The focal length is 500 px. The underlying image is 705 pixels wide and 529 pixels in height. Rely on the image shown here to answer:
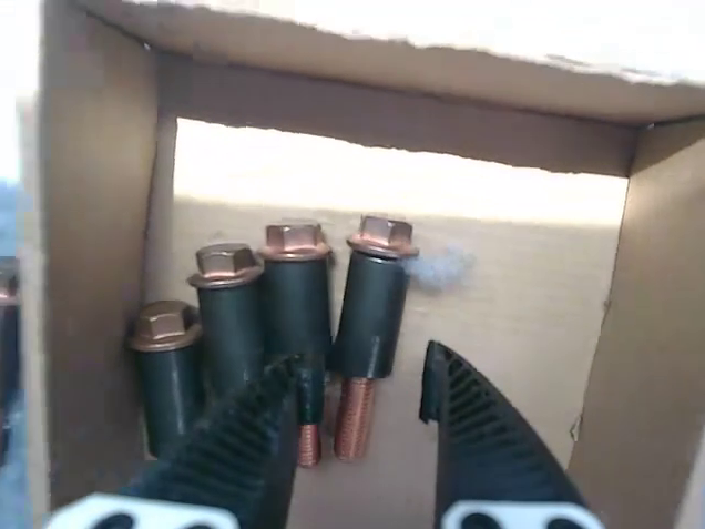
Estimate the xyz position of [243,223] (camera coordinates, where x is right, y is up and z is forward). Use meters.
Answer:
(-0.033, 0.012, 0.151)

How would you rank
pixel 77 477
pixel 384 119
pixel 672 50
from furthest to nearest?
1. pixel 384 119
2. pixel 77 477
3. pixel 672 50

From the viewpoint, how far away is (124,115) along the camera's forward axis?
0.120 meters

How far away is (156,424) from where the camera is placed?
14.4 centimetres

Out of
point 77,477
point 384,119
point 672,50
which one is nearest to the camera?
point 672,50

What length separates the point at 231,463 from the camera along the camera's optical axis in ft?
0.282

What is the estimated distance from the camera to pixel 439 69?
4.38 inches

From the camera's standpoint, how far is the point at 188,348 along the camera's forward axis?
14.0 centimetres

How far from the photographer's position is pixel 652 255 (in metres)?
0.135

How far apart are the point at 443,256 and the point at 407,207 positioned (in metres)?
0.019

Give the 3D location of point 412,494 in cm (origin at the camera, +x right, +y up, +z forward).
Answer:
(2.0, -7.7, 16.7)

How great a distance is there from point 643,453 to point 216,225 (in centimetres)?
13.4

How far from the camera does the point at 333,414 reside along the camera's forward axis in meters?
0.161

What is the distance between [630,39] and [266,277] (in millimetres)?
102

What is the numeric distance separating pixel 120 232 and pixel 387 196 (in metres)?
0.073

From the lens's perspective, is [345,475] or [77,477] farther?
[345,475]

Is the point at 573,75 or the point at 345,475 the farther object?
the point at 345,475

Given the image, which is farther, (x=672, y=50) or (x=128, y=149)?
(x=128, y=149)

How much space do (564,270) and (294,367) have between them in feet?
0.299

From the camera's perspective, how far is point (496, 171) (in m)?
0.148

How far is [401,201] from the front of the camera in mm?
150

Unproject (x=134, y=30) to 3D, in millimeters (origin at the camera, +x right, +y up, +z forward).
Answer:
(-48, 52, 113)

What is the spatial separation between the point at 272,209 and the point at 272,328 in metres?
0.036
